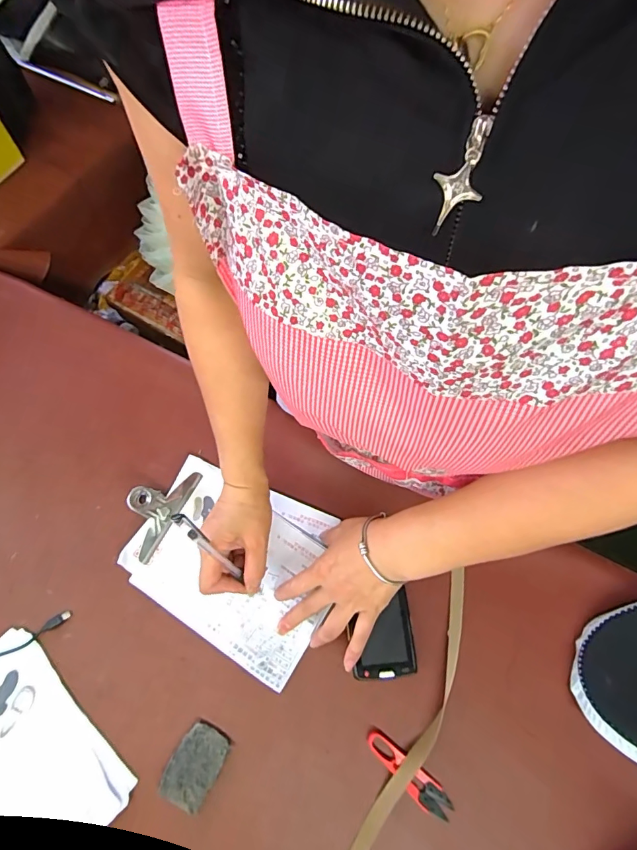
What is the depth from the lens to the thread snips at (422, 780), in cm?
44.7
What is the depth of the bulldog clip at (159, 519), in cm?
52.5
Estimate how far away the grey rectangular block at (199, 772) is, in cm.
43.9
